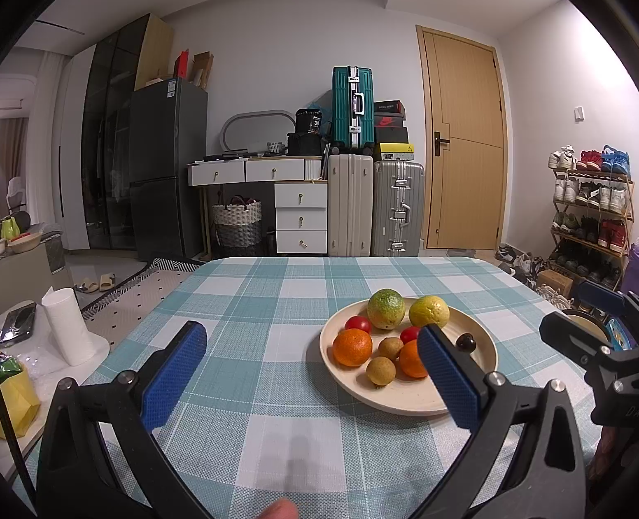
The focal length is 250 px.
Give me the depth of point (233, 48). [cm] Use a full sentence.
Point (233, 48) is at a depth of 162.0 cm.
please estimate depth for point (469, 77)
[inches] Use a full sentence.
The distance between the lens and point (469, 77) is 64.5 in.
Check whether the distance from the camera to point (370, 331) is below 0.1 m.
No.
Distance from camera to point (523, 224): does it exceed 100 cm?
Yes.
